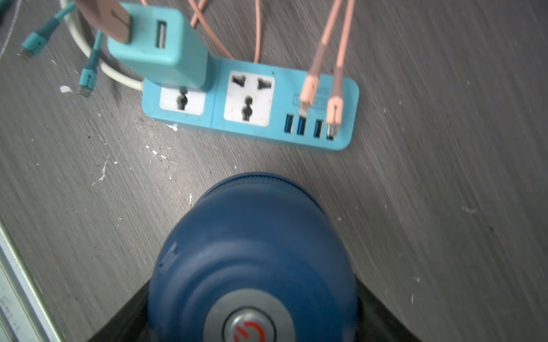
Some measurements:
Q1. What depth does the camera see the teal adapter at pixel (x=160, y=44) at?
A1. Around 97 mm.

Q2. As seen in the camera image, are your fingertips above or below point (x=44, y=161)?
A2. Below.

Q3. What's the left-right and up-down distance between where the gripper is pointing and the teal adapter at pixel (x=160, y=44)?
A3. 53 mm to the left and 99 mm up.

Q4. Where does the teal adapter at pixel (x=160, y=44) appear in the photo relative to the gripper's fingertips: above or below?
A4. Above.

